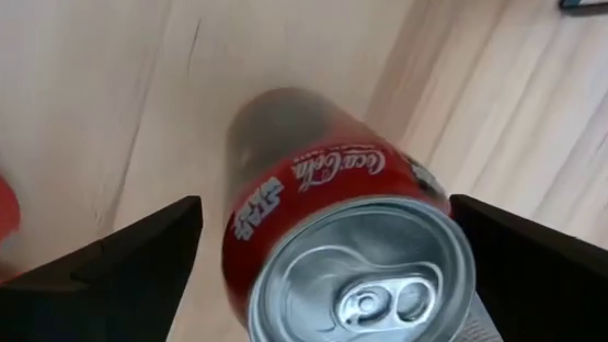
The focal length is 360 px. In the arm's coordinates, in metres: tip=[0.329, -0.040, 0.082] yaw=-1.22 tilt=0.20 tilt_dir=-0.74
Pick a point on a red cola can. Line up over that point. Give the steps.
Red cola can: pixel (353, 254)
Where the gripper would land: (330, 206)
Gap right in the picture: about -0.002 m
Gap up in the picture: about 0.000 m
Picture right, in the arm's axes = (cos(yaw), sin(yaw)) = (cos(-1.22), sin(-1.22)) = (0.344, -0.939)
Picture up, in the arm's axes = (-sin(yaw), cos(yaw)) = (0.939, 0.344)
Move = gap right * picture right + gap up * picture up = -0.002 * (0.344, -0.939) + 0.000 * (0.939, 0.344) = (-0.001, 0.002) m
Target = tip + move = (0.329, -0.040) + (-0.001, 0.002) = (0.328, -0.038) m
Length of the move = sqrt((-0.001)^2 + 0.002^2) = 0.002 m
Lined up already (within 0.02 m)? 0.002 < 0.02, so yes
